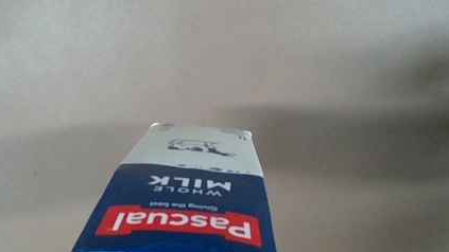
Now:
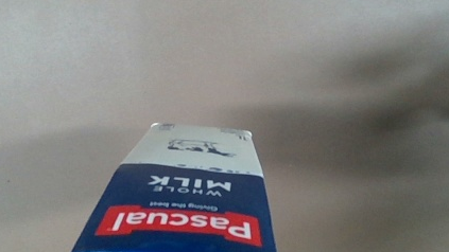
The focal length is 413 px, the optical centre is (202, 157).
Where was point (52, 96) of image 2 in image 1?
[83, 89]
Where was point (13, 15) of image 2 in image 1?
[46, 5]
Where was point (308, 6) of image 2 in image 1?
[351, 3]
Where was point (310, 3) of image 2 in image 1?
[354, 0]
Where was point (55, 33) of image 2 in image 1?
[89, 24]
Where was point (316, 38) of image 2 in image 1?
[359, 36]
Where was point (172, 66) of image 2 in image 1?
[207, 61]
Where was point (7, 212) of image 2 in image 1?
[33, 206]
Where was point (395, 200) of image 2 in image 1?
[433, 208]
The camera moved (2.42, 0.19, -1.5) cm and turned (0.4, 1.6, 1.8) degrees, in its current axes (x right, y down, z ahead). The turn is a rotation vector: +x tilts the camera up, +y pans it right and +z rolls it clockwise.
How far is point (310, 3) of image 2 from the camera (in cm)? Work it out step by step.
Match in image 1: (354, 0)
Lens distortion: small
With the camera's turn undone = (354, 0) rotated by (-0.4, -1.6, -1.8) degrees = (336, 0)
Shift in x = 336 − 310 = 26 px
Pixels from centre = 336 − 202 = 134 px
Depth = (focal length × move right − pixels from centre × move ahead) ÷ shift = (413 × 2.42 − 134 × (-1.5)) ÷ 26 = (999.46 − (-201)) ÷ 26 = 1200.46 ÷ 26 = 46.2 cm
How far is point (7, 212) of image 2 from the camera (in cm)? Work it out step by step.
Match in image 1: (33, 206)
Lens distortion: small
With the camera's turn undone = (33, 206) rotated by (-0.4, -1.6, -1.8) degrees = (21, 215)
Shift in x = 21 − 7 = 14 px
Pixels from centre = 21 − 202 = -181 px
Depth = (focal length × move right − pixels from centre × move ahead) ÷ shift = (413 × 2.42 − (-181) × (-1.5)) ÷ 14 = (999.46 − 271.5) ÷ 14 = 727.96 ÷ 14 = 52.0 cm
